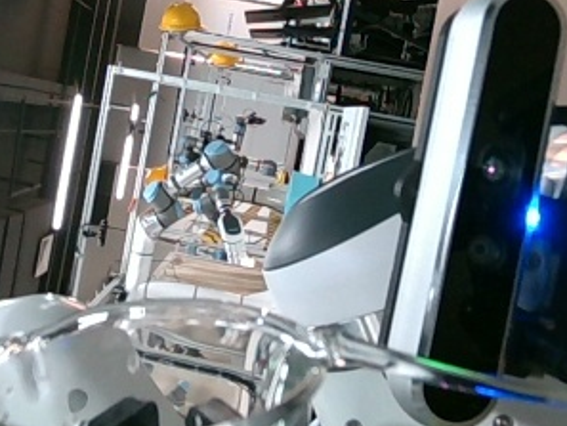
How much distance separates the camera from pixel 235,392 (centimetres)? No need to be exact.
Roughly 14 cm from the viewpoint.
If I'm looking through this camera, how far away is pixel 136,342 (centimetres)? No need to be exact.
Around 14 cm.
Verify: pixel 508,270 has smaller depth from the camera than pixel 247,331. True or false?
false
Estimate how far pixel 508,270 lies from pixel 564,243 in the physical scene. Report lengths in centimetres. No need to be exact.
2 cm or so.
Pixel 480,419 closer than 10 cm to the lens? True or false?
false
Tell me the distance from the camera to pixel 564,243. Report lengths in centimetres. No need to be exact.
21 cm from the camera.
